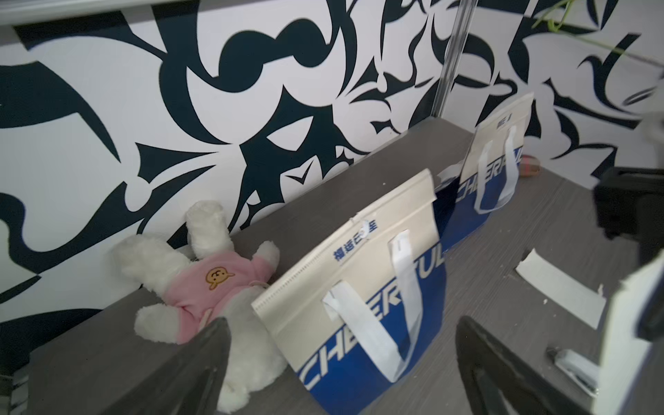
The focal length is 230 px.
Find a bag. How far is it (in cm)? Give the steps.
Pixel: (359, 272)
Opposite edges: (291, 366), (441, 245)
Size in pixels = sqrt((441 - 291)^2 + (366 - 245)^2) = 193 px
True size: about 20.0 cm
Depth = focal length * true size / size in pixels = 230 * 20.0 / 193 = 23.8 cm
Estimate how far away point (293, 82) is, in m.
0.458
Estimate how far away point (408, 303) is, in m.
0.267
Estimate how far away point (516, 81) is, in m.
0.655
